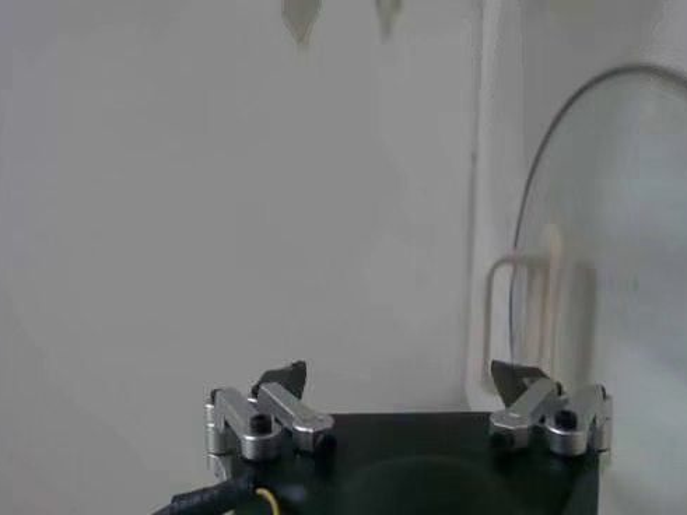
**Question:** How far does pixel (x=343, y=170) lie from the point of view of this shot? A rough figure will do.
**Answer:** about 594mm

**Question:** nearer the camera? pixel (x=483, y=287) or pixel (x=519, y=205)
**Answer:** pixel (x=519, y=205)

**Question:** How far is pixel (x=398, y=41) from where the picture was taken? A rough figure will do.
**Answer:** about 569mm

**Question:** Quick one: pixel (x=624, y=487) nearer the lens than pixel (x=10, y=368)? (yes/no)
**Answer:** yes

**Question:** Estimate depth: pixel (x=109, y=240). A rough figure will do.
**Answer:** about 628mm

**Question:** In the actual world, pixel (x=624, y=487) is how far from pixel (x=483, y=287)? A rough figure will do.
**Answer:** about 316mm

